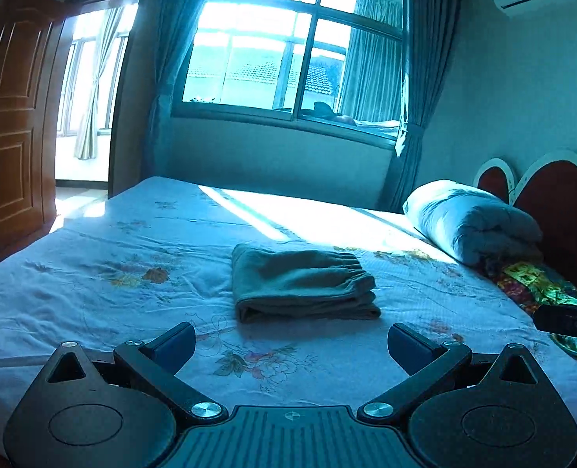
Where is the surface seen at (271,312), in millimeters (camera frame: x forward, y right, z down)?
(500, -30, 137)

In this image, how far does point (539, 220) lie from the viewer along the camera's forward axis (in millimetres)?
1049

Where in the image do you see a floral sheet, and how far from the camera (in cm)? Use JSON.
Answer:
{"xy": [116, 282], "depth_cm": 52.8}

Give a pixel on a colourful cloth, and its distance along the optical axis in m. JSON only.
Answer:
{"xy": [544, 286], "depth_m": 0.710}

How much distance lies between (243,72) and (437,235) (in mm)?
1702

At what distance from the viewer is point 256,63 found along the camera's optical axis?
1.88 meters

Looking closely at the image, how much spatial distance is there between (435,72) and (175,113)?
1842mm

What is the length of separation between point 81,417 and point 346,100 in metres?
2.38

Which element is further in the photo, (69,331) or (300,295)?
(300,295)

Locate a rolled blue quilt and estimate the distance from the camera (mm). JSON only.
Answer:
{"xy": [473, 227], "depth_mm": 957}

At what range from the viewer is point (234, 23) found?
173.0cm

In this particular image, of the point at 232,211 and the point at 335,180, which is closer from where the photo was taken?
the point at 232,211

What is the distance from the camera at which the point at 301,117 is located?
1934mm

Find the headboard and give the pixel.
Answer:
[560,196]

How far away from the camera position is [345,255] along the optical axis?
2.257ft

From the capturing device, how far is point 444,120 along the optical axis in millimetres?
1831

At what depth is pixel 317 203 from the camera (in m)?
1.46

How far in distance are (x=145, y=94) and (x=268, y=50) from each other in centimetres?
92.1

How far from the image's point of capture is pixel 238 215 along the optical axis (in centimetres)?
108.2

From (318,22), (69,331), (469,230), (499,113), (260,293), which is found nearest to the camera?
(69,331)

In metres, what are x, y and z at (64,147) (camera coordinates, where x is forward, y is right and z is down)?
(2.908, -2.934, -1.203)
